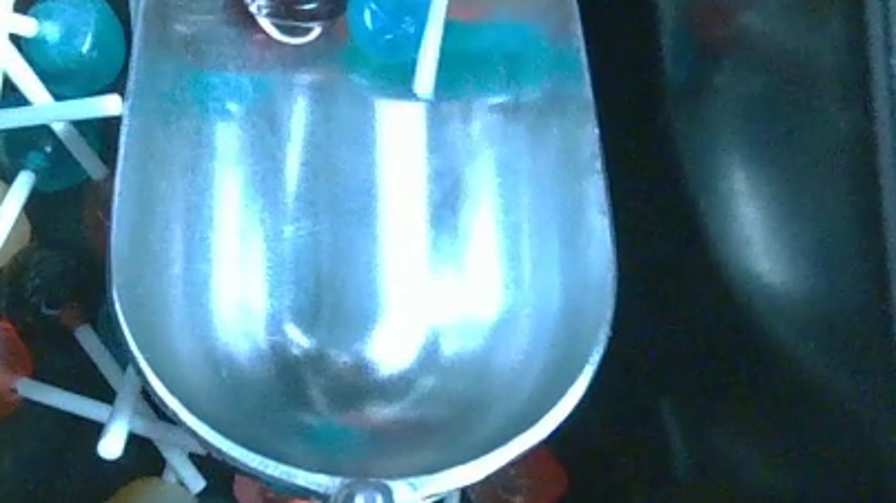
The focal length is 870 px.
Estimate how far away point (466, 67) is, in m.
0.115
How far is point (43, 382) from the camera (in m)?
0.122
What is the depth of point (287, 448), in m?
0.093
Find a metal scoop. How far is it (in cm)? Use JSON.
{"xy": [364, 273], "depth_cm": 10.7}
